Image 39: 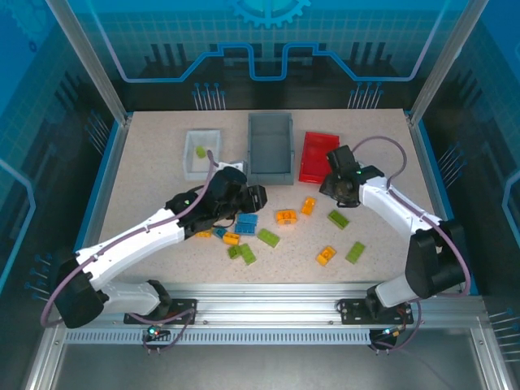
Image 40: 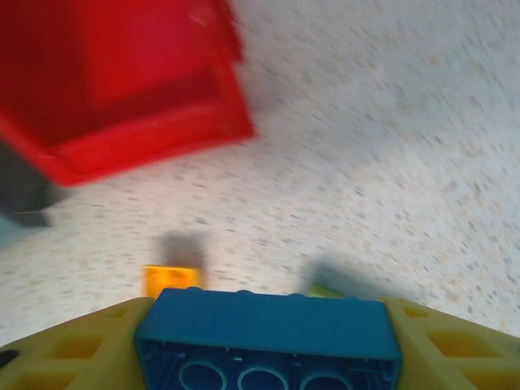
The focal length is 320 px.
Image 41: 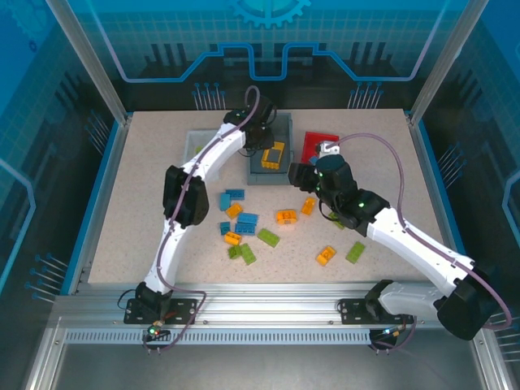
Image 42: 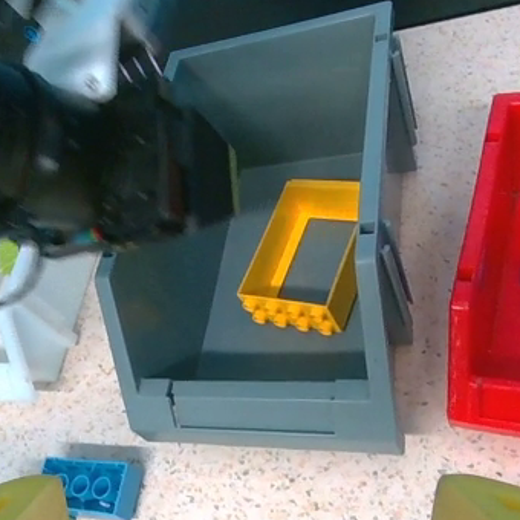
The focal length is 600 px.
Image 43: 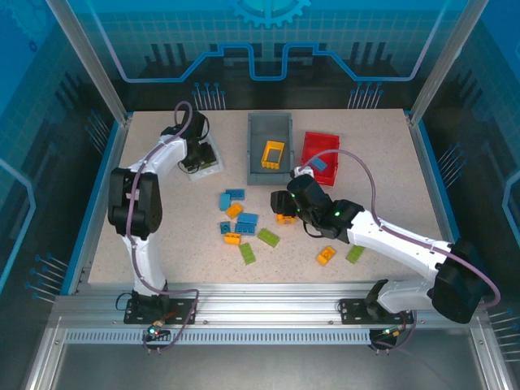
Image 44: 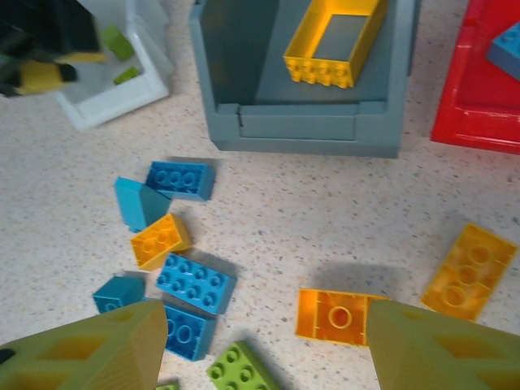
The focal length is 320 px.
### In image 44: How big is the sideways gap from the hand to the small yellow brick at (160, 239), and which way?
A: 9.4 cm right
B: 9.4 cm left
B: 9.4 cm left

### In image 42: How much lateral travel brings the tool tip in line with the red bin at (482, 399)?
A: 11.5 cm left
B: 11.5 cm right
B: 11.5 cm right

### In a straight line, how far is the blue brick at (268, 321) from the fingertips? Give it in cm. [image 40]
2.1 cm

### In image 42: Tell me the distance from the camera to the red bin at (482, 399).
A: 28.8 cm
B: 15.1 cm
A: 28.8 cm

